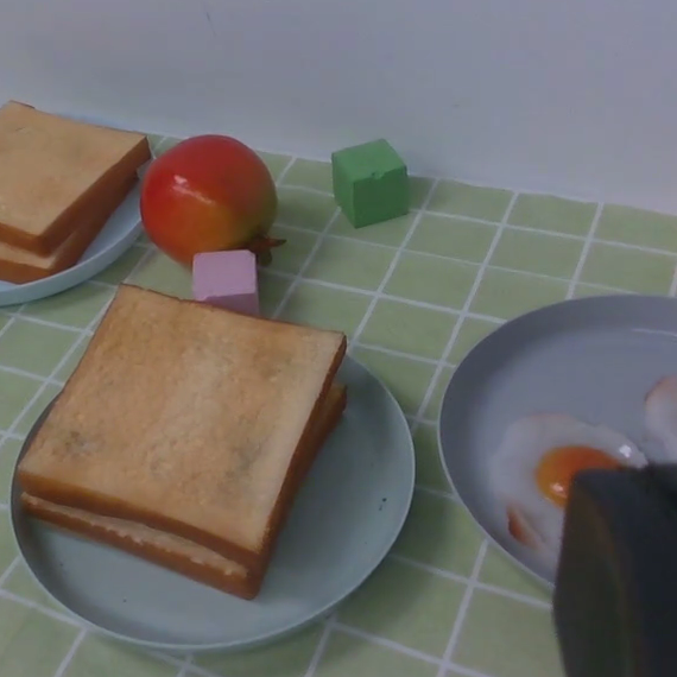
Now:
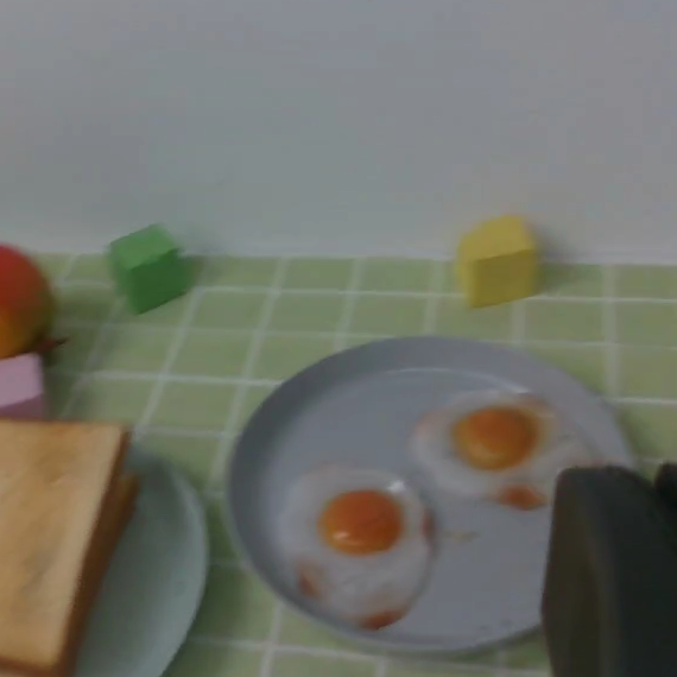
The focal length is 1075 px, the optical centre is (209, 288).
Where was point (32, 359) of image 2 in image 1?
[249, 255]
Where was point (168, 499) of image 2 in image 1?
[376, 416]
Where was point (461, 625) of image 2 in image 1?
out of view
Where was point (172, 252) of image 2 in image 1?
[397, 171]
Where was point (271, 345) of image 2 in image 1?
[498, 280]
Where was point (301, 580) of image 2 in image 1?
[510, 524]
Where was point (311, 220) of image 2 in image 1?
[559, 158]
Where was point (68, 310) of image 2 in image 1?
[286, 213]
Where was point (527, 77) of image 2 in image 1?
out of view
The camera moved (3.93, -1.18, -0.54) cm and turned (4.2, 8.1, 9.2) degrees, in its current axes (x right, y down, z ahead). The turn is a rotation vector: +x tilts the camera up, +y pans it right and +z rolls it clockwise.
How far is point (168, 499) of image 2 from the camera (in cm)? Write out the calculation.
Same point in image 1: (376, 416)
Lens distortion: small
With the camera's turn undone = (376, 416) rotated by (-4.2, -8.1, -9.2) degrees = (249, 478)
Disparity in x = 249 - 168 = 81 px
Pixels from centre = 249 - 209 = 40 px
Depth = (focal length × move right - pixels from centre × move ahead) / disparity = (1075 × 3.93 - 40 × (-0.54)) / 81 = (4224.75 - (-21.6)) / 81 = 4246.35 / 81 = 52.4 cm
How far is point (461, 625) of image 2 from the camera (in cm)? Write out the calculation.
Same point in image 1: out of view, so can't triangulate
Depth by eye ≈ 45.5 cm
